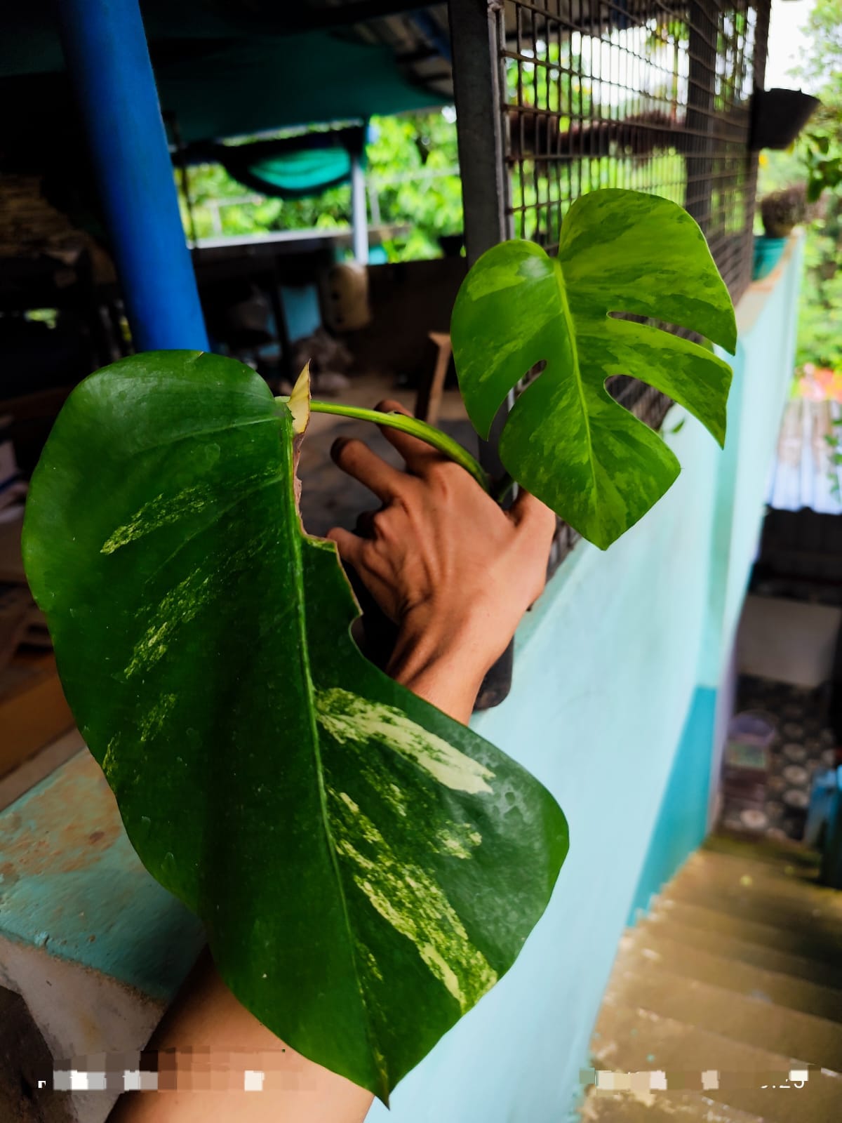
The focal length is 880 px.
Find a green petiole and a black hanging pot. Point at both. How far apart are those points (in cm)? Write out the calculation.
Green petiole: pixel (408, 428), depth ≈ 44.5 cm
Black hanging pot: pixel (779, 117), depth ≈ 195.9 cm
Difference in the image plane ≈ 121.7 cm
Depth difference = 195.9 − 44.5 = 151.4 cm
Distance = √(difference in the image plane² + depth difference²) = √(121.7² + 151.4²) = 194.2 cm
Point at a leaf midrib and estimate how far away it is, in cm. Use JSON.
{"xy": [318, 752], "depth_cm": 33.5}
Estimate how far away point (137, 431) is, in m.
0.355
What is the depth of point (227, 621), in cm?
35.0
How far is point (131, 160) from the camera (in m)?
0.543
